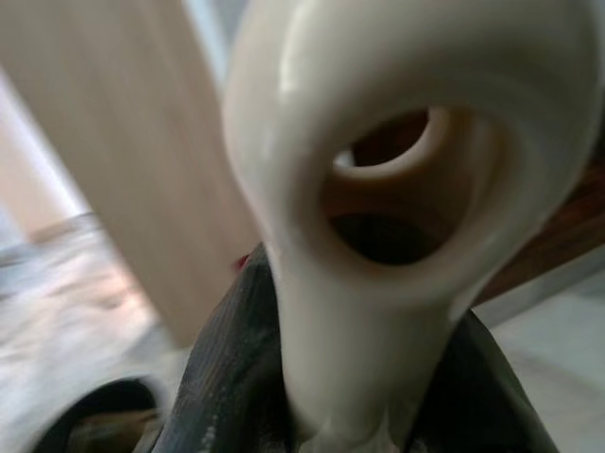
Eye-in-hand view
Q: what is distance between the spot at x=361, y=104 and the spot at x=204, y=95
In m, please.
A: About 0.950 m
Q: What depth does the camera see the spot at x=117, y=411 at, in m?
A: About 0.800 m
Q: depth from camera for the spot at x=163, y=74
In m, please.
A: About 0.878 m
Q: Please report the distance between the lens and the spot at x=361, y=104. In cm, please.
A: About 5.0 cm
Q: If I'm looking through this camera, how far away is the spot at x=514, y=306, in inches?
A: About 36.3 in
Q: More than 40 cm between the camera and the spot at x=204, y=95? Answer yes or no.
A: Yes
